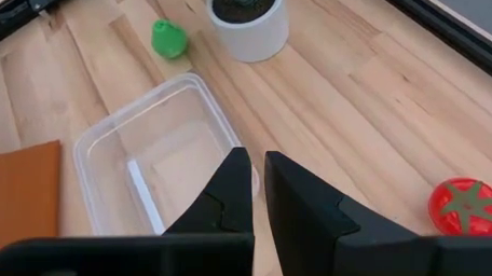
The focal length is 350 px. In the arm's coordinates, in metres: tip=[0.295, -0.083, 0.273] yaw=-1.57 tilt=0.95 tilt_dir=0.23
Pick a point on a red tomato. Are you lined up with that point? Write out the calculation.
Red tomato: pixel (468, 210)
Where the gripper would land, going straight down: (314, 270)
Error right in the image: about 0.131 m
Error up in the image: about 0.036 m
Image right, in the arm's axes = (cos(yaw), sin(yaw)) = (cos(-1.57), sin(-1.57)) = (0.001, -1.000)
Image up, in the arm's axes = (-sin(yaw), cos(yaw)) = (1.000, 0.001)
Move = error right * image right + error up * image up = 0.131 * (0.001, -1.000) + 0.036 * (1.000, 0.001) = (0.036, -0.131) m
Target = tip + move = (0.295, -0.083) + (0.036, -0.131) = (0.331, -0.214) m
Distance to move = sqrt(0.036^2 + (-0.131)^2) = 0.136 m
Lined up (within 0.02 m)? 0.136 >= 0.02, so no
